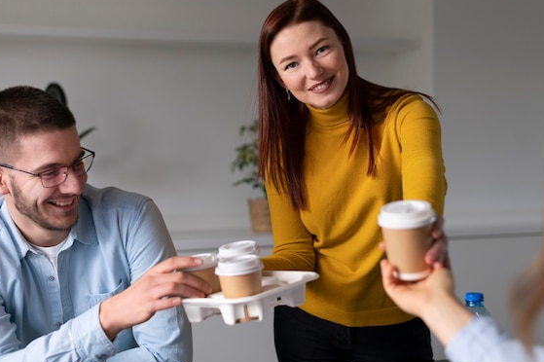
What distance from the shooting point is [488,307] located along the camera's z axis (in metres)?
3.16

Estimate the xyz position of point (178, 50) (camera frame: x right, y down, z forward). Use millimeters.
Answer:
(-449, -630, 3363)

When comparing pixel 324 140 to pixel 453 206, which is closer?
pixel 324 140

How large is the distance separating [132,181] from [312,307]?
5.79 ft

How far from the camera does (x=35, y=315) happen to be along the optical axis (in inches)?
60.8

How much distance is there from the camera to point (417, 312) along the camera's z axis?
3.25 feet

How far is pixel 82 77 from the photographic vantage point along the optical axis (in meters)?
3.25

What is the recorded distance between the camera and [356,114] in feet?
5.49

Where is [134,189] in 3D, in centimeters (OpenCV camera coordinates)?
(-65, 4, 333)

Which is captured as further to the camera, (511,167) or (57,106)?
(511,167)

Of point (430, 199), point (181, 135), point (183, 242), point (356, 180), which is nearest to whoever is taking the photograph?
point (430, 199)

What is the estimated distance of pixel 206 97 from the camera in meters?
3.41

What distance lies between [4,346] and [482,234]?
224 centimetres

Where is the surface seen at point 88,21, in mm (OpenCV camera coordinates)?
(-856, -740, 3243)

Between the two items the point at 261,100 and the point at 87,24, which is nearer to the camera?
the point at 261,100

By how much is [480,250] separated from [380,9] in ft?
4.43

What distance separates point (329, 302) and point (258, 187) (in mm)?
1609

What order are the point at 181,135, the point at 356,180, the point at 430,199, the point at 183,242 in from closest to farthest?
the point at 430,199 → the point at 356,180 → the point at 183,242 → the point at 181,135

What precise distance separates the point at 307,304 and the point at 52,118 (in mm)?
767

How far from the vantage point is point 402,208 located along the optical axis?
3.48 feet

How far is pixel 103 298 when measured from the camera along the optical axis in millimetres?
1592

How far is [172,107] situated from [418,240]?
97.3 inches

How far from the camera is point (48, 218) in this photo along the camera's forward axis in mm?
1517
